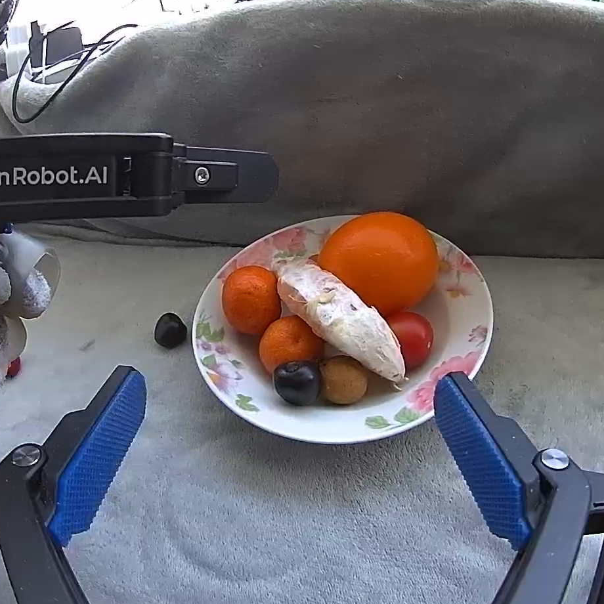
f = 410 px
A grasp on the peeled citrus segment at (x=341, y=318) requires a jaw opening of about 28 millimetres.
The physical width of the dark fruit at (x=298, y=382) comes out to 24 millimetres.
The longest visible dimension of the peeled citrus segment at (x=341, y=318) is 90 millimetres.
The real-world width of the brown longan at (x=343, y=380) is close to 24 millimetres.
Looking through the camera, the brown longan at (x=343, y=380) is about 198 millimetres away.
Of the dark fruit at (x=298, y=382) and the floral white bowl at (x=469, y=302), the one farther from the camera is the floral white bowl.
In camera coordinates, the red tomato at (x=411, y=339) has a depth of 206 millimetres.
